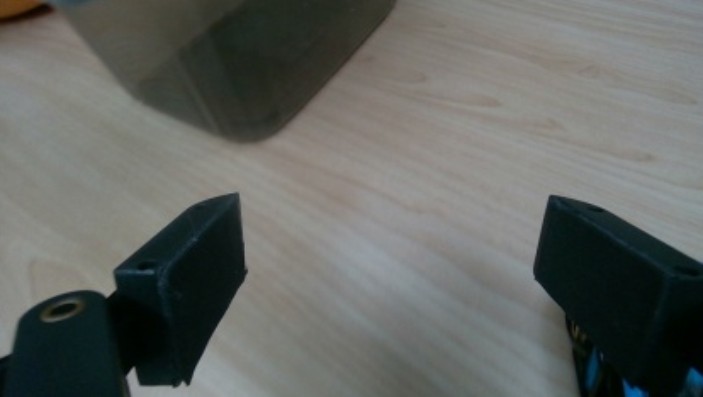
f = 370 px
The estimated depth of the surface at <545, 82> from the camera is 23 centimeters.
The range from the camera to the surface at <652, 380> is 6 centimeters.
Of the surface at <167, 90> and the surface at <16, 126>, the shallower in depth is the surface at <167, 90>.
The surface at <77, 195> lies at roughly 21 centimeters from the camera.
